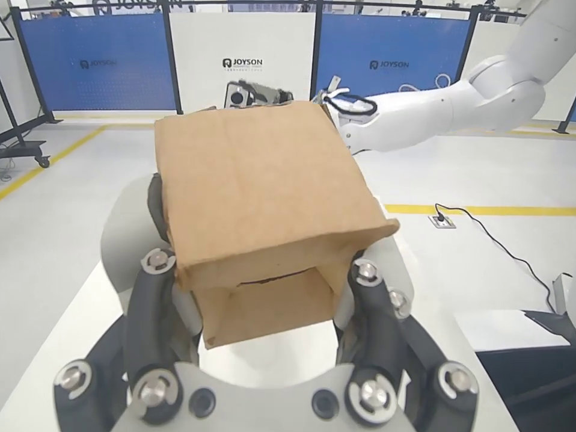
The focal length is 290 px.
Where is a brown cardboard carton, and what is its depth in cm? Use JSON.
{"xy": [269, 205], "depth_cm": 9.1}
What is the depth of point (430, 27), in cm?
266.7
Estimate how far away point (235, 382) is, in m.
0.347
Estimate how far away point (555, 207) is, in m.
1.819
